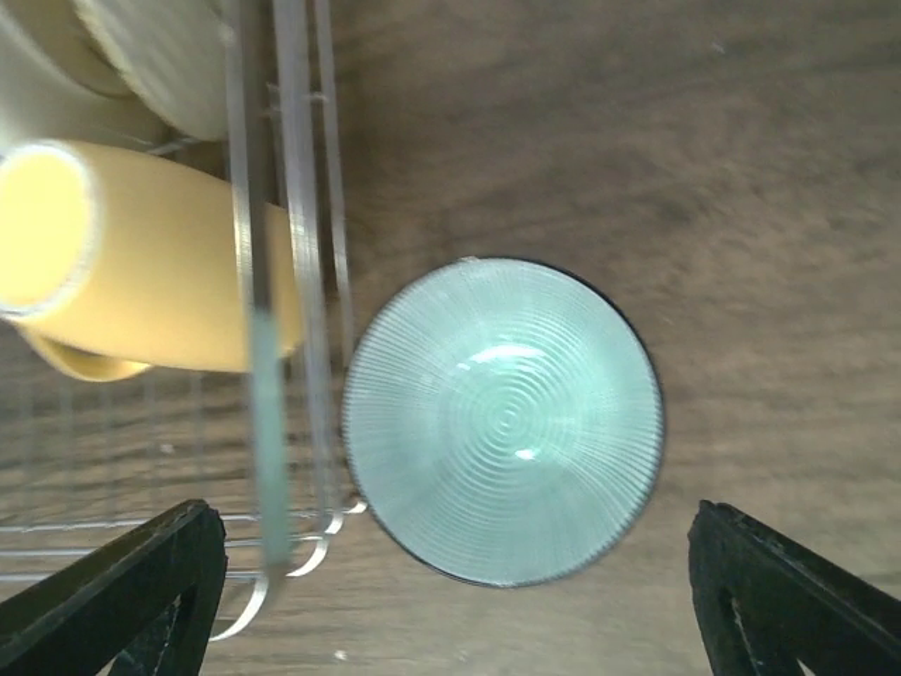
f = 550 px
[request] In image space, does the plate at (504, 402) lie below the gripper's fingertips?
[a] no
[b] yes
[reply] [a]
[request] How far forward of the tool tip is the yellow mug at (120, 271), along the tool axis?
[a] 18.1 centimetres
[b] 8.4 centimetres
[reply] [b]
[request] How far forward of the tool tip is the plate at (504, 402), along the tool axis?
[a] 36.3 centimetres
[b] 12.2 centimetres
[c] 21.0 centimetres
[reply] [b]
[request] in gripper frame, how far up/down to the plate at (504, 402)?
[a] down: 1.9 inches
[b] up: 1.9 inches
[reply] [a]
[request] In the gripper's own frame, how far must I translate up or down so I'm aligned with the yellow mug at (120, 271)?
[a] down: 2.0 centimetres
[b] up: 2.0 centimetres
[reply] [b]
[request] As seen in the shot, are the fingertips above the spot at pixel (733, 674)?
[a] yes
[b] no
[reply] [a]
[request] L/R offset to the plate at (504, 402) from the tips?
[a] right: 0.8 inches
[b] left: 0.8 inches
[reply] [a]
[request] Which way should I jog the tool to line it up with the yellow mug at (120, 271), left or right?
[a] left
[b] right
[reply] [a]
